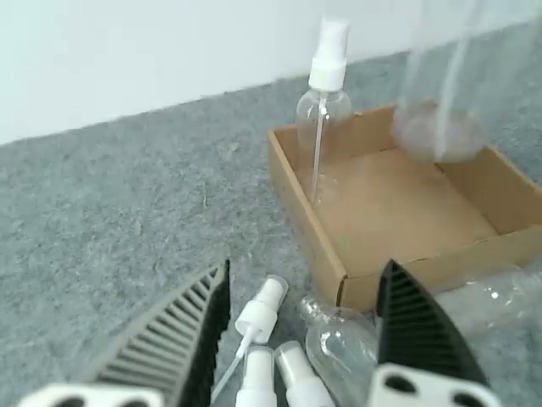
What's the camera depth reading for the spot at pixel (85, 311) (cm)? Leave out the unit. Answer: 24.8
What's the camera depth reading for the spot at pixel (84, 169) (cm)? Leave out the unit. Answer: 34.5
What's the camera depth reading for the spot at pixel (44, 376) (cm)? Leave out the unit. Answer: 22.3
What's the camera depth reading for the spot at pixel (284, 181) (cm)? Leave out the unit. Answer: 28.4
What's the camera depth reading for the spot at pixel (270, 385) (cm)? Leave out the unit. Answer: 19.6
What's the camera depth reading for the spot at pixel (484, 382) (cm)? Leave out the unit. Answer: 7.5
